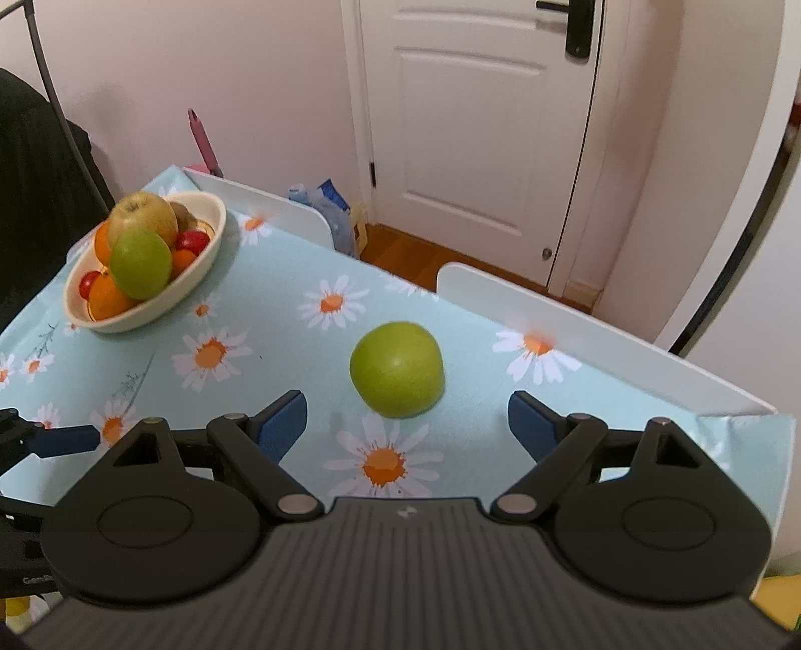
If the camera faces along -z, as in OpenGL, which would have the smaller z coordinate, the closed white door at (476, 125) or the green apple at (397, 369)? the closed white door
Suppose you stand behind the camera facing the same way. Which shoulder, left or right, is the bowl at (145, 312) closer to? left
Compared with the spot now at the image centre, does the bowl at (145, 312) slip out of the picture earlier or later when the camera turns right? earlier
